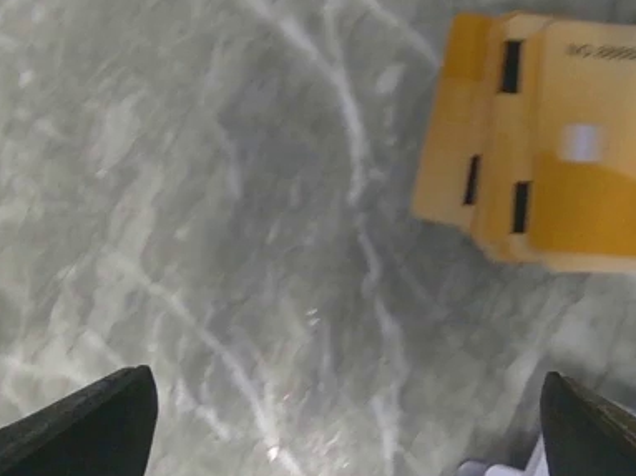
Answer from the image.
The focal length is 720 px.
Find the distance between the point at <65, 229> and the camera. Report lengths in centimetres.
=> 20.9
Tell me the distance between the camera and the point at <439, 98>. Report lengths in centimetres.
=> 19.0
What's the z-distance of the point at <542, 95> from the camera in centimetres?
=> 16.9
Depth ordering question: the point at <4, 455> in front of the point at <517, 287> relative to the camera?
=> yes
